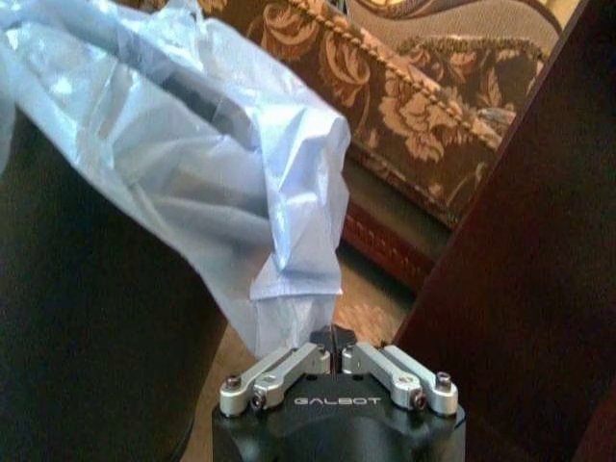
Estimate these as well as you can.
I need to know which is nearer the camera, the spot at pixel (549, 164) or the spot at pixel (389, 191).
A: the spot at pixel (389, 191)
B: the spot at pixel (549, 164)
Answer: B: the spot at pixel (549, 164)
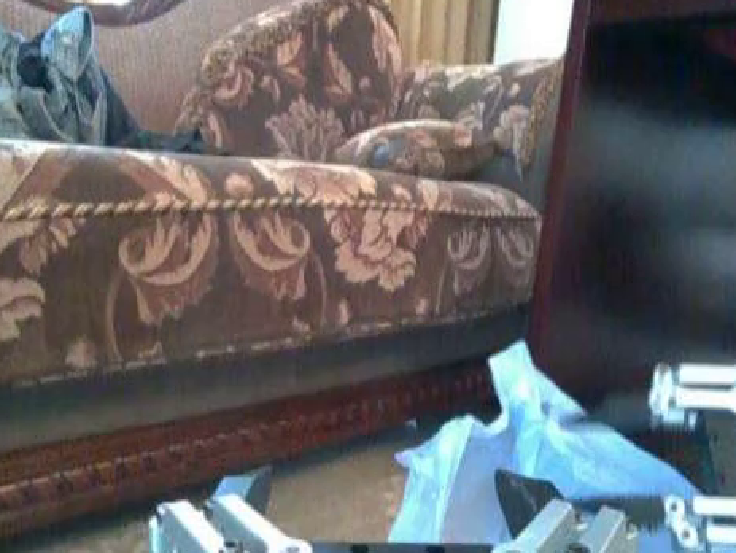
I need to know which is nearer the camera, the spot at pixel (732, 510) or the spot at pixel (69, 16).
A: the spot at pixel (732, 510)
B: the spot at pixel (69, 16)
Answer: A: the spot at pixel (732, 510)
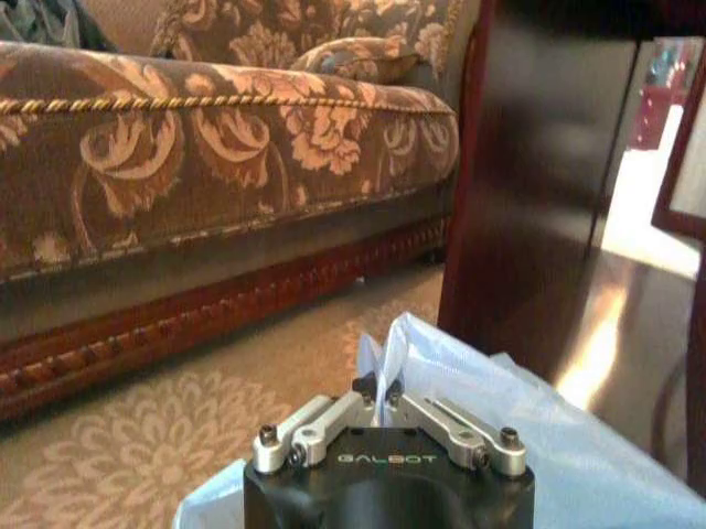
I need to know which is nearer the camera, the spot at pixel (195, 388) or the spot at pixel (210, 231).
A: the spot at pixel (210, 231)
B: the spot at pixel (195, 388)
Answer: A: the spot at pixel (210, 231)
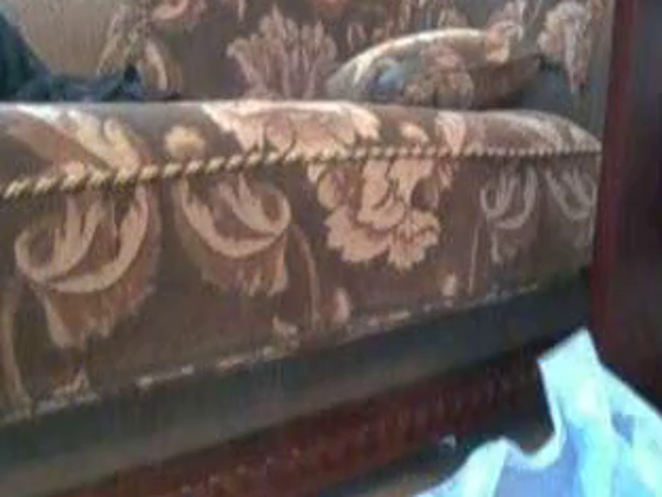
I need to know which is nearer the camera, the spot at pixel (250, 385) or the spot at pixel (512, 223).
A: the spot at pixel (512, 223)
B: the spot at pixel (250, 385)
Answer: B: the spot at pixel (250, 385)
